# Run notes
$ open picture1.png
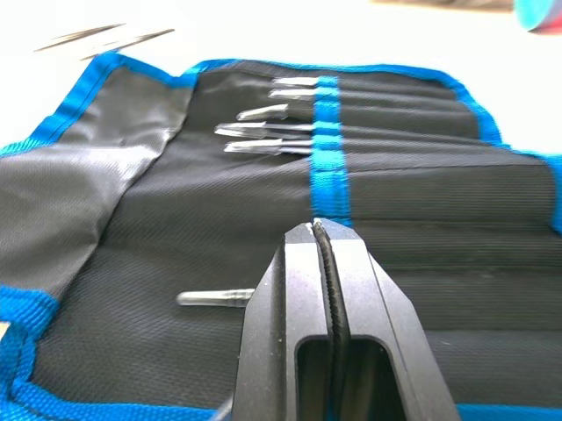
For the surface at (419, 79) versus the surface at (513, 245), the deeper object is the surface at (419, 79).
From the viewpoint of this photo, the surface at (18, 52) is 30cm away.
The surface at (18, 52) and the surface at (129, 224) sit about 29cm from each other.
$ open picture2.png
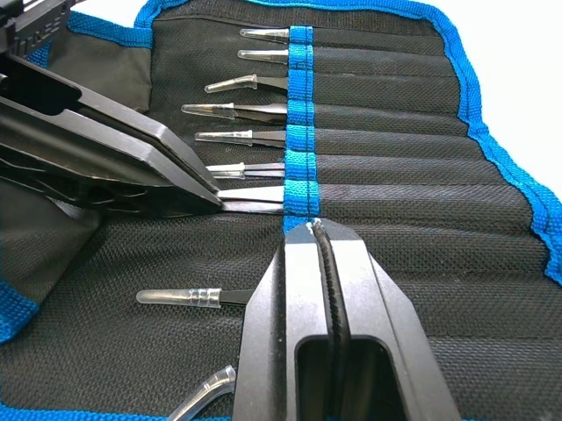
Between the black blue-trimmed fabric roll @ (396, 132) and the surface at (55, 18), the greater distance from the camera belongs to the black blue-trimmed fabric roll @ (396, 132).
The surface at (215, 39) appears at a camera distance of 18cm.
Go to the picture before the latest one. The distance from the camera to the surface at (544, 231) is 12cm.
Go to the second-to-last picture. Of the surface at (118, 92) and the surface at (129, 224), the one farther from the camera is the surface at (118, 92).
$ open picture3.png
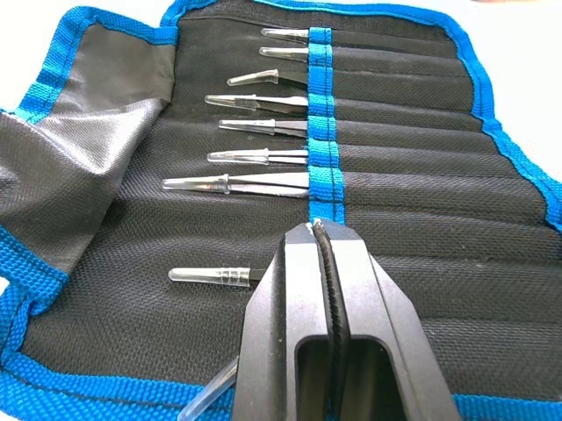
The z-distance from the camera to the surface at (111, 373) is 9cm.
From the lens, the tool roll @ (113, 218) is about 12cm away.
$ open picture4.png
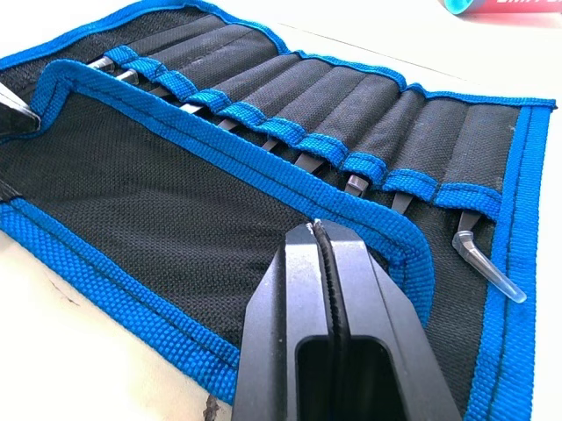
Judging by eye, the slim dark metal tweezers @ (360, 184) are 12cm from the camera.
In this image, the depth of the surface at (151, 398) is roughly 8cm.
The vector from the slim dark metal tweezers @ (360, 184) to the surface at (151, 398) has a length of 9cm.
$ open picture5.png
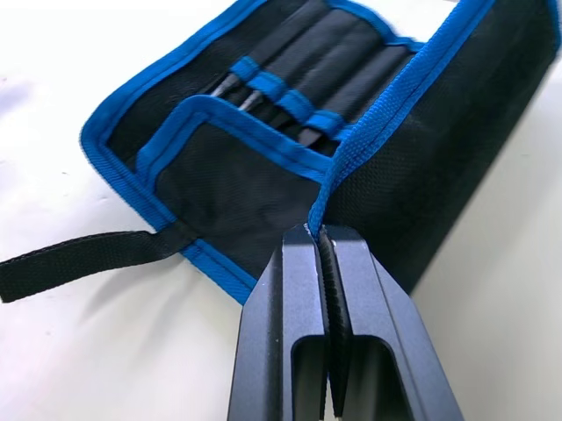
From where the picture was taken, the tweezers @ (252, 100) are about 17cm away.
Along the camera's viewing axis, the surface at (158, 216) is 15cm out.
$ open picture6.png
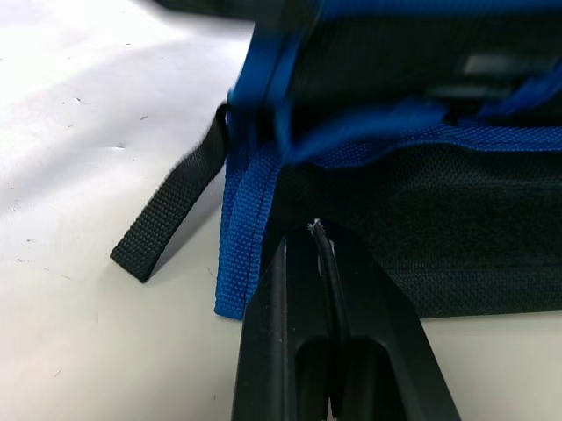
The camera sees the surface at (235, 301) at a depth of 9cm.
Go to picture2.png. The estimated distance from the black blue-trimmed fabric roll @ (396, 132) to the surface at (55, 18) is 14cm.
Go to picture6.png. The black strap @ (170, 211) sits 10cm from the camera.
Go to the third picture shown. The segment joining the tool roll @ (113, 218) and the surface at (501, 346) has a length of 12cm.
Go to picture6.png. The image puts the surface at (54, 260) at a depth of 10cm.
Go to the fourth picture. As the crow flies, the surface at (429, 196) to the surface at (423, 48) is 18cm.
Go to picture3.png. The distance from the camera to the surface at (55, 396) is 8cm.
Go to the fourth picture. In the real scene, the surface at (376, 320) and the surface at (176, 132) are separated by 10cm, point to point.
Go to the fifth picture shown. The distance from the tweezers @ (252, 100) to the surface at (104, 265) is 10cm.
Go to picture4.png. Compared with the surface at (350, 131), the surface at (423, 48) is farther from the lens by 11cm.
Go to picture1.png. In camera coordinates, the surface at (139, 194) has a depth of 13cm.
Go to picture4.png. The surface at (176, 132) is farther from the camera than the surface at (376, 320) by 7cm.
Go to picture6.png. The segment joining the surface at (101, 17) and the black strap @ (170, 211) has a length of 15cm.
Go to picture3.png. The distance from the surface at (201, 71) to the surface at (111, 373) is 15cm.
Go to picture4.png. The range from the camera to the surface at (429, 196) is 12cm.
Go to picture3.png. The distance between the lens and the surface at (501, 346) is 9cm.
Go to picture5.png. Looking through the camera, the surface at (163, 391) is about 13cm away.
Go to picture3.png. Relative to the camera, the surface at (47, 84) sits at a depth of 15cm.
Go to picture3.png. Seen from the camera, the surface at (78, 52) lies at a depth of 17cm.
